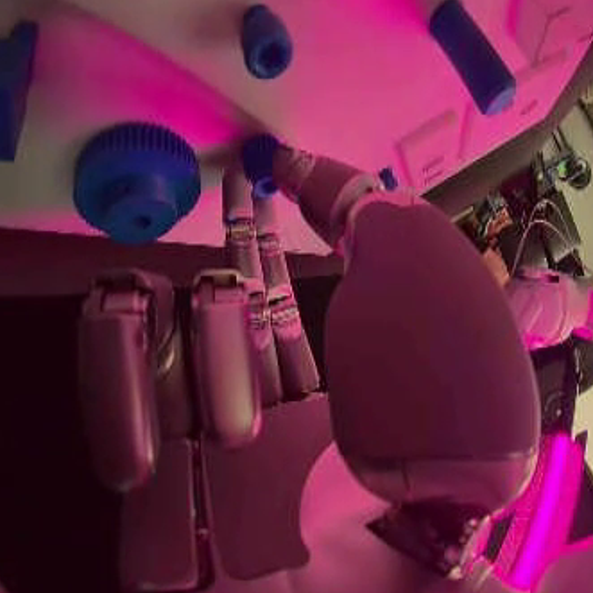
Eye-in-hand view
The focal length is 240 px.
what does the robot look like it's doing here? It seems to be picking up or placing a small blue part on a light surface with its fingertips.
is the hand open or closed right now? Partly closed, thumb and fingertips pinching
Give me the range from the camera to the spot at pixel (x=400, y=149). About 157 millimetres from the camera.
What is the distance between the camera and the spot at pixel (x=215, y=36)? About 50 millimetres from the camera.
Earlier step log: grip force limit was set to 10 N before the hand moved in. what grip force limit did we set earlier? The grip force limit was set to 10 N.
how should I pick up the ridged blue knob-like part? Grip it by its ridged rim
